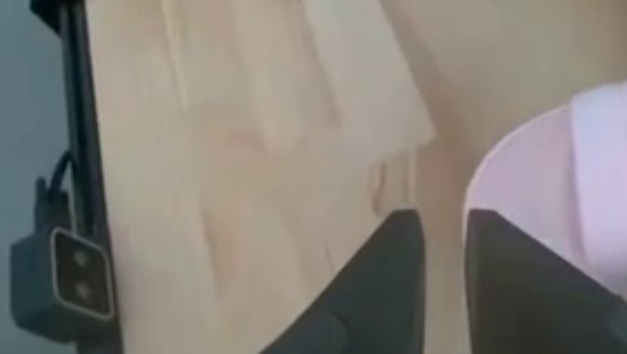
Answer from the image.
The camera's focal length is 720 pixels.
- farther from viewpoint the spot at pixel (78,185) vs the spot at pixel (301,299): spot at pixel (78,185)
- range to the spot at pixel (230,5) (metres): 0.481
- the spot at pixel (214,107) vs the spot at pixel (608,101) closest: spot at pixel (608,101)
